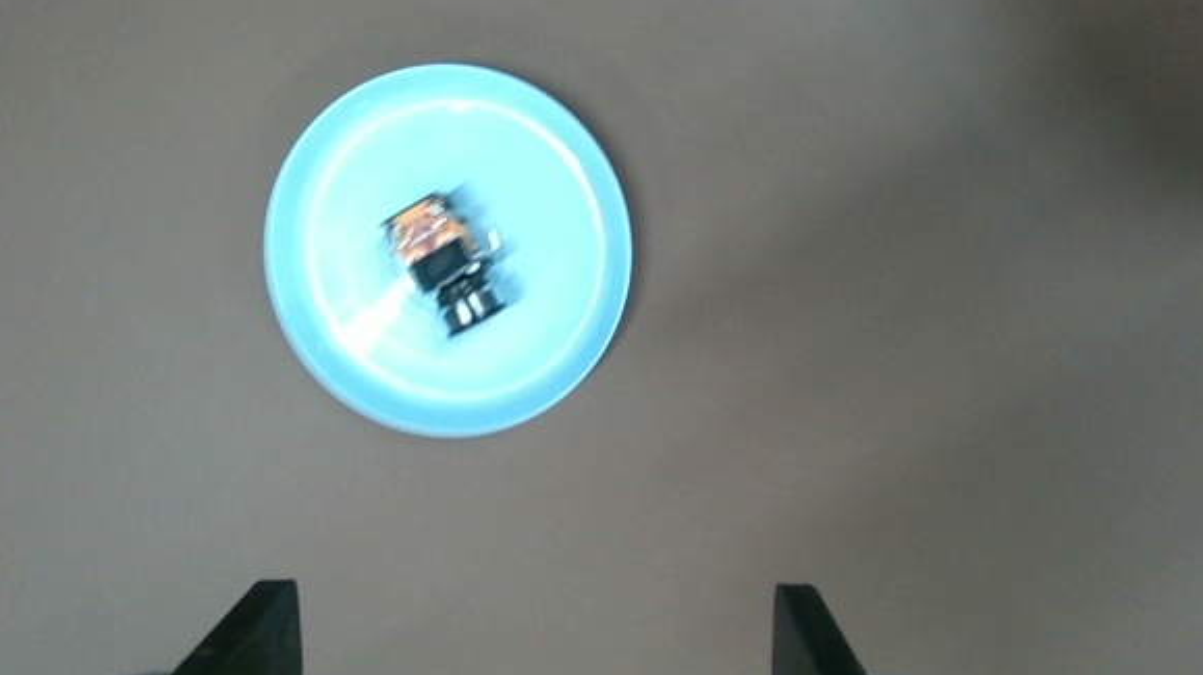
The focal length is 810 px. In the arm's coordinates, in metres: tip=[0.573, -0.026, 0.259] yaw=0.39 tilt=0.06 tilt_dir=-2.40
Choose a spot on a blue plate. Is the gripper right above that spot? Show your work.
Blue plate: pixel (470, 133)
Where the gripper would land: (593, 387)
Offset right in the image ~ -0.059 m
Offset up in the image ~ 0.132 m
Image right, in the arm's axes = (cos(yaw), sin(yaw)) = (cos(0.39), sin(0.39)) = (0.925, 0.380)
Image up, in the arm's axes = (-sin(yaw), cos(yaw)) = (-0.380, 0.925)
Move = offset right * image right + offset up * image up = -0.059 * (0.925, 0.380) + 0.132 * (-0.380, 0.925) = (-0.105, 0.100) m
Target = tip + move = (0.573, -0.026) + (-0.105, 0.100) = (0.468, 0.074) m
Length of the move = sqrt((-0.105)**2 + 0.100**2) = 0.145 m
Lined up (within 0.02 m)? 0.145 >= 0.02, so no
